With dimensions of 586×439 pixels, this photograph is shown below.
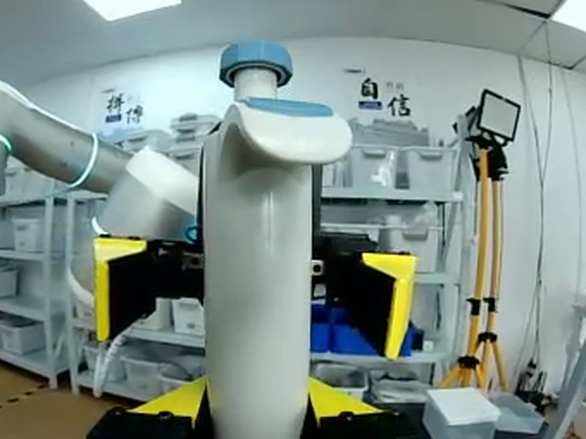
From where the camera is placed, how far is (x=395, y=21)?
2.215m

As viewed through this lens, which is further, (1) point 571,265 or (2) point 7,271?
(2) point 7,271

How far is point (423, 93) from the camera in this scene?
93.31 inches

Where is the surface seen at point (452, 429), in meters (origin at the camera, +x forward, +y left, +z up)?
(0.455, -0.256, -0.316)

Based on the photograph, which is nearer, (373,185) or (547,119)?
(373,185)

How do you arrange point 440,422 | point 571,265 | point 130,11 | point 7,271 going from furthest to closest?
1. point 7,271
2. point 571,265
3. point 130,11
4. point 440,422

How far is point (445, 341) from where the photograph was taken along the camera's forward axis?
75.09 inches

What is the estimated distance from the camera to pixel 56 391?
1.884m

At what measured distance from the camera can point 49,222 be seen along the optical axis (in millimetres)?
2021

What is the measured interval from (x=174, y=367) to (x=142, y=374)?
22.0 centimetres

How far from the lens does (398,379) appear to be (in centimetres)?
205.8

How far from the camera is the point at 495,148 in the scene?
68.50 inches

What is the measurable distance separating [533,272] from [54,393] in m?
3.435

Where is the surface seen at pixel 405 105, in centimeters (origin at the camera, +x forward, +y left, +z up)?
(237.5, -79.4, 79.8)

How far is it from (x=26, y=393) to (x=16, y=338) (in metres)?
0.555

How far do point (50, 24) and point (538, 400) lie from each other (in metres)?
4.460

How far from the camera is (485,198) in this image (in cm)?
159.6

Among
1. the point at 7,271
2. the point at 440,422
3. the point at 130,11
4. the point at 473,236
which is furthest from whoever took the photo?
the point at 7,271

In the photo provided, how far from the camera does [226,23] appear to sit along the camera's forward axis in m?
2.322

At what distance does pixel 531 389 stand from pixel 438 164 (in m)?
1.805

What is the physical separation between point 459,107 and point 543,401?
2201 mm

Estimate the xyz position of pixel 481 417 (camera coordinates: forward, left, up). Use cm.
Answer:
(45.8, -30.9, -30.3)
